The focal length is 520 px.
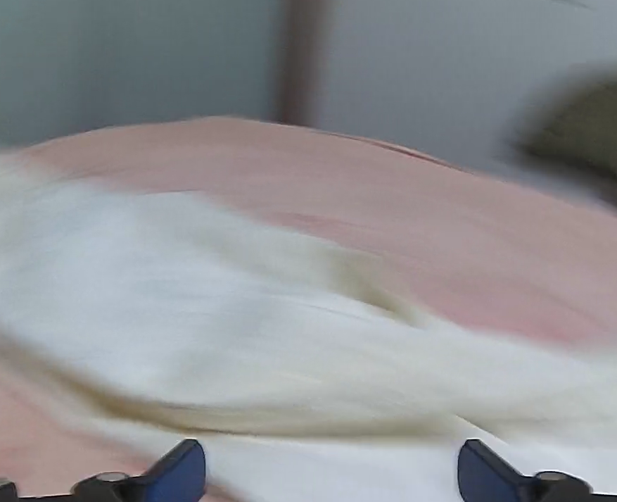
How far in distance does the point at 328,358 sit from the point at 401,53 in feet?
4.927

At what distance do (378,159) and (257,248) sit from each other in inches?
16.39

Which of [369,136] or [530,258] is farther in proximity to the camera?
[369,136]

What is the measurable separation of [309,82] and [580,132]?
36.34 inches

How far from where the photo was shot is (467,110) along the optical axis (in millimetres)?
1481

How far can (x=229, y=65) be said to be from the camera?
1539mm

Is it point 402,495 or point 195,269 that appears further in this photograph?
point 195,269

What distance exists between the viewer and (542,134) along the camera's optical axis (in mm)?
1328

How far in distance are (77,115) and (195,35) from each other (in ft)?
1.435

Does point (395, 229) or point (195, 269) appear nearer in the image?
point (195, 269)

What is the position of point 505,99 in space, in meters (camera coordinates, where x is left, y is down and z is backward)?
(-0.555, -0.452, -1.403)

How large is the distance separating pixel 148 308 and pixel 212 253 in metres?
0.078

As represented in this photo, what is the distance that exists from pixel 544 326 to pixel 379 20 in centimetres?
150.2

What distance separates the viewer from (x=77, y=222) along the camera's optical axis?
1.225ft

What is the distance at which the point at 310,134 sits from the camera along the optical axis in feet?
2.736

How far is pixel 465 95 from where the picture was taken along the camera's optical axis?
4.833 ft

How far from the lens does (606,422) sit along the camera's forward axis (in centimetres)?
21.1

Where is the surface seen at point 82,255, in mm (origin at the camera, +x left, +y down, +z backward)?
(150, -1, -329)

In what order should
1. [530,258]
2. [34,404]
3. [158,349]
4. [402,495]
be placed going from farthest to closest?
[530,258], [158,349], [34,404], [402,495]

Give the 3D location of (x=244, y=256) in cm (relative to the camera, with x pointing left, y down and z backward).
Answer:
(4.1, 0.3, -33.8)

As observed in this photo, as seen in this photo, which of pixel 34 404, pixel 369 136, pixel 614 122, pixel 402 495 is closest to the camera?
pixel 402 495

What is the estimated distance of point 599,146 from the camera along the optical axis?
48.69 inches

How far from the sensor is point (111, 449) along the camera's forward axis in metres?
0.182
